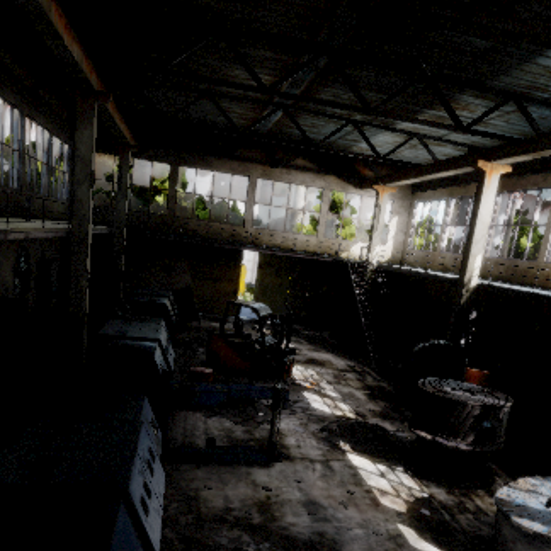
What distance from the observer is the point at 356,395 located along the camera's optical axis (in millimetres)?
17188

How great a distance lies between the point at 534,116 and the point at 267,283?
57.1 ft

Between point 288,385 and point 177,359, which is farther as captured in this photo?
point 177,359

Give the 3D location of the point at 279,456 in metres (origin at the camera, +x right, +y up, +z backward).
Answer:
(0.09, -3.70, -10.63)

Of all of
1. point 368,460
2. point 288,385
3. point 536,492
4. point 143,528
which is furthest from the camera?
point 288,385

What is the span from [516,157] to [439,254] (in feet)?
35.4

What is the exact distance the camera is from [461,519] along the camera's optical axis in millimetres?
9301

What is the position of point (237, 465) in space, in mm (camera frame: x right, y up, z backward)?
(-776, -3850, -10563)

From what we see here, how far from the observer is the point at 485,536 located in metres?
8.76

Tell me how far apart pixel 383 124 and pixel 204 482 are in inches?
704

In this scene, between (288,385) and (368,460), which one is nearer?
(368,460)

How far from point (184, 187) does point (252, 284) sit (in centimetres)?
1111

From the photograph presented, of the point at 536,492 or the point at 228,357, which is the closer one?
the point at 536,492

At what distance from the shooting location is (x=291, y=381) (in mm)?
17734

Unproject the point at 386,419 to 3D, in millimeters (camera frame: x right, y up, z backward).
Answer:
(3177, -4101, -14933)

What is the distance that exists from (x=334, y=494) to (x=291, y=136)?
73.4 feet

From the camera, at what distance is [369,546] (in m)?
7.99

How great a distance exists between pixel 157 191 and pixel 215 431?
23195mm

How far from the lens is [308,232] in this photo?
182 feet

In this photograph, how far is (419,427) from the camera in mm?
11592

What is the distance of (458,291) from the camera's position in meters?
18.6

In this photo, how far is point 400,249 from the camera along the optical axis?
31915 millimetres

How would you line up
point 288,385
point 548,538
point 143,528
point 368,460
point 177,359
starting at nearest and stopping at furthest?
point 143,528
point 548,538
point 368,460
point 288,385
point 177,359
